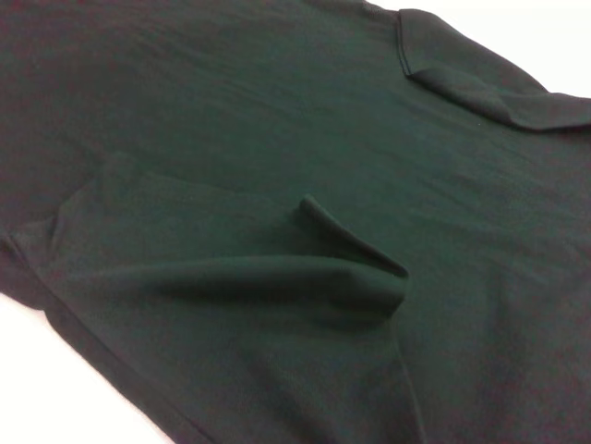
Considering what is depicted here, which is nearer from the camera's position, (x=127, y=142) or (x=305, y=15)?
(x=127, y=142)

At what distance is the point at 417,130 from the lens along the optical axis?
43.2 cm

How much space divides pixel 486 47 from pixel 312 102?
239 millimetres

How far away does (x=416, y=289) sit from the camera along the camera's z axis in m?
0.304

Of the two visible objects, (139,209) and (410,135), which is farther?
(410,135)

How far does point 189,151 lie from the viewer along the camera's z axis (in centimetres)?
36.5

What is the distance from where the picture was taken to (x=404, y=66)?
0.499 metres

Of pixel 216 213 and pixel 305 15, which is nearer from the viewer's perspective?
pixel 216 213

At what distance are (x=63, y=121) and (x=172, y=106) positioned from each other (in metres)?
0.073

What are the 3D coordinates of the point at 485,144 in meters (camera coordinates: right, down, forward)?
(0.150, -0.061, 0.433)

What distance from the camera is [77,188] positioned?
0.320 metres

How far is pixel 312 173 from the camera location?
1.212 feet

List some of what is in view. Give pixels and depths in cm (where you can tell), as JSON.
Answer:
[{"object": "black shirt", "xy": [230, 166], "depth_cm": 35.9}, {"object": "raised pleat", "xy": [355, 260]}]

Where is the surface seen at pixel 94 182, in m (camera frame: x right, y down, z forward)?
(-0.112, -0.024, 0.325)

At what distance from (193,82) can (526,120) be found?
0.270 m

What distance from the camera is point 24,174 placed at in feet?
1.059

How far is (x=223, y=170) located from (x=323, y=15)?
0.957 ft

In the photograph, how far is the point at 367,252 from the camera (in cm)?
31.5
